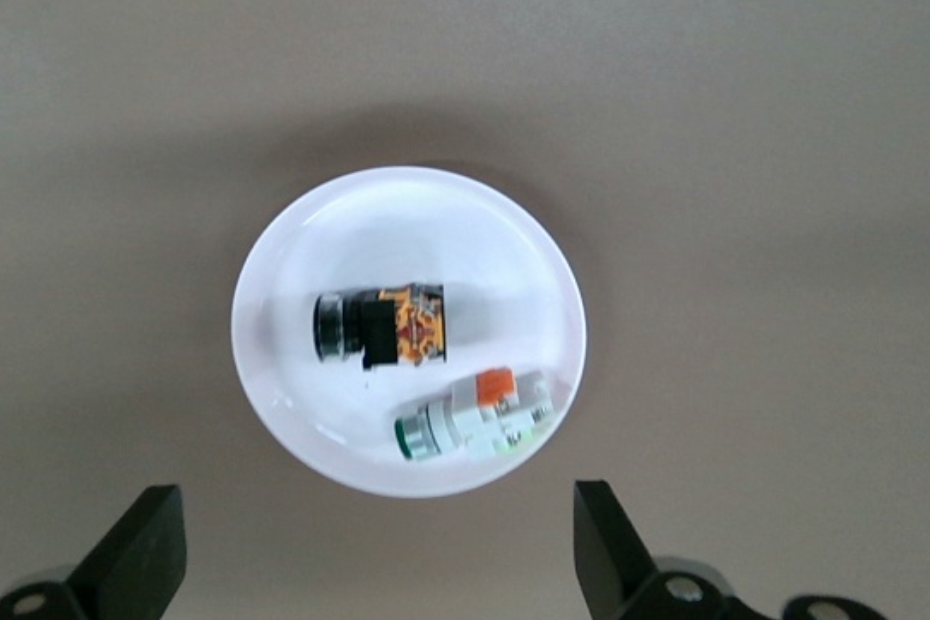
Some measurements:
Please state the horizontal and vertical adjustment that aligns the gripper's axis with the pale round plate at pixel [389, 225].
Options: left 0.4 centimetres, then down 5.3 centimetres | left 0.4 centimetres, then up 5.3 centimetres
left 0.4 centimetres, then up 5.3 centimetres
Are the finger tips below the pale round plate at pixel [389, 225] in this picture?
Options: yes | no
yes
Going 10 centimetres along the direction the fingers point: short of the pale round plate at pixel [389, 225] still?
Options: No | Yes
Yes
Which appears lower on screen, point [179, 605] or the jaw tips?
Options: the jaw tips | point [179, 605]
point [179, 605]
